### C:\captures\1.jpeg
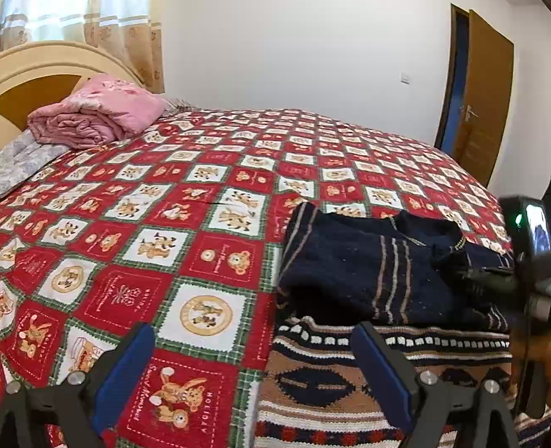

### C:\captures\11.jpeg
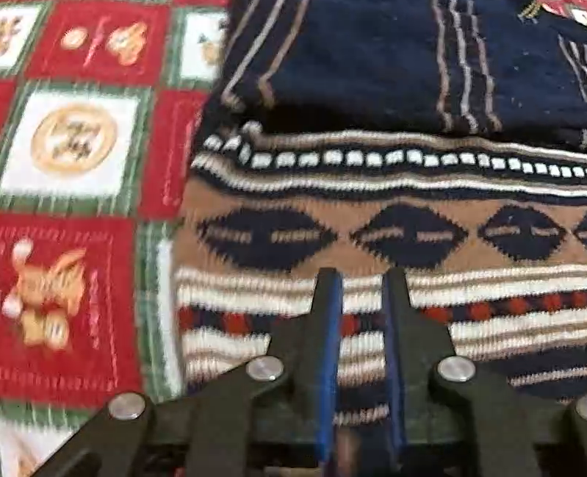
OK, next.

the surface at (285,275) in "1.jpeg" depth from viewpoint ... 262 mm
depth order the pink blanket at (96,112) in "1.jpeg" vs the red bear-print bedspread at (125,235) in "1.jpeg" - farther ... The pink blanket
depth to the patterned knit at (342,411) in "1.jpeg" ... 162 mm
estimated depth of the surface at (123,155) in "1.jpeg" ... 649 mm
